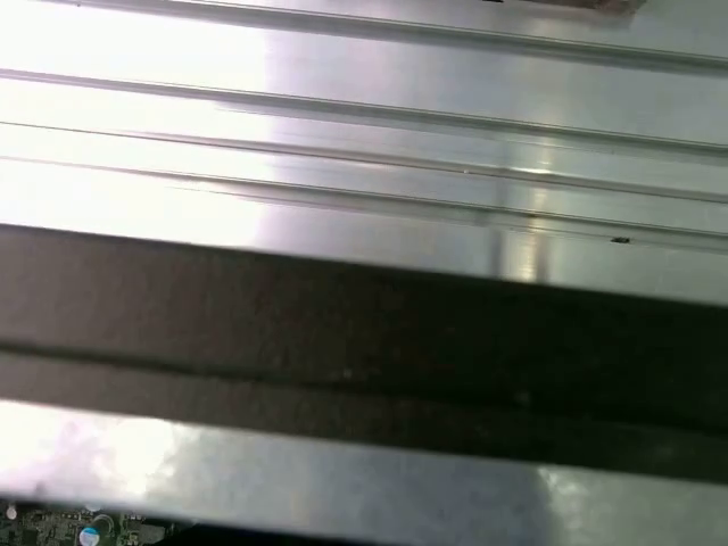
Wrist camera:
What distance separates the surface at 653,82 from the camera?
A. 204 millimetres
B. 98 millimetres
A.

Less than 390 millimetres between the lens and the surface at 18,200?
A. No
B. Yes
B.

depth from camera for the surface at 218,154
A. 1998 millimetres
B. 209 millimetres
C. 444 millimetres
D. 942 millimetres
B.

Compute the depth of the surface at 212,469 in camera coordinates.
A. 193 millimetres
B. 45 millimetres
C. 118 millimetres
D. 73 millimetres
A.

